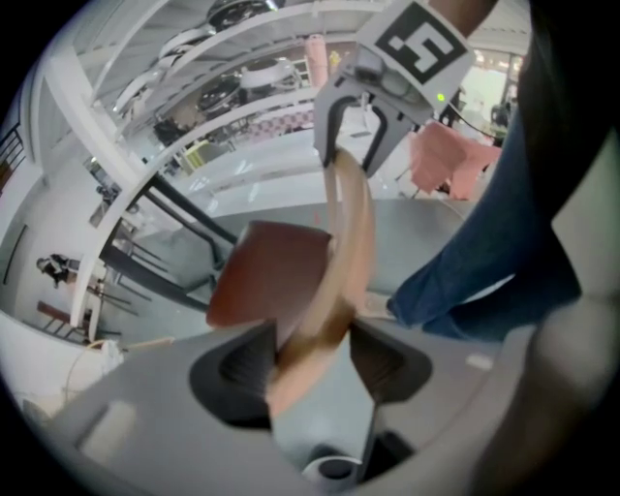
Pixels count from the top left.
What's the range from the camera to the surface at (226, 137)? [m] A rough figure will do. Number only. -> 3.78
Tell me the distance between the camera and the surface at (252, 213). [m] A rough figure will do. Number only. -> 1.18
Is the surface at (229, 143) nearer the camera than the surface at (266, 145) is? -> No.
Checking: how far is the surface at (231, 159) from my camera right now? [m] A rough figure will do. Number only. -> 1.12
